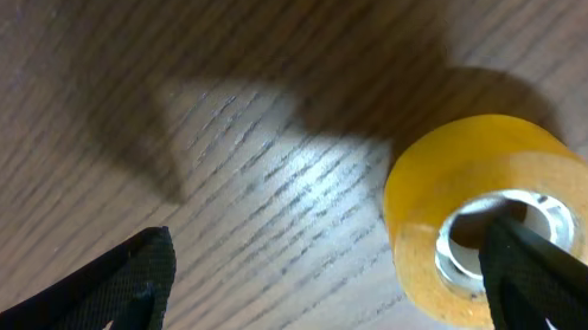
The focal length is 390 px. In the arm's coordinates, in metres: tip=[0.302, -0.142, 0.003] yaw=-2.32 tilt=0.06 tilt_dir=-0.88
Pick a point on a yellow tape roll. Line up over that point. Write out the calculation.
Yellow tape roll: pixel (490, 154)
Going straight down, the gripper lands at: (315, 217)
Error right in the picture ≈ 0.038 m
Error up in the picture ≈ 0.030 m
Picture right, in the arm's axes = (cos(yaw), sin(yaw)) = (cos(-2.32), sin(-2.32)) = (-0.681, -0.732)
Picture up, in the arm's axes = (-sin(yaw), cos(yaw)) = (0.732, -0.681)
Move = error right * picture right + error up * picture up = 0.038 * (-0.681, -0.732) + 0.030 * (0.732, -0.681) = (-0.004, -0.048) m
Goal = tip + move = (0.302, -0.142) + (-0.004, -0.048) = (0.298, -0.190) m
Distance to move = sqrt((-0.004)^2 + (-0.048)^2) = 0.048 m
Lined up already (within 0.02 m)? 0.048 >= 0.02, so no
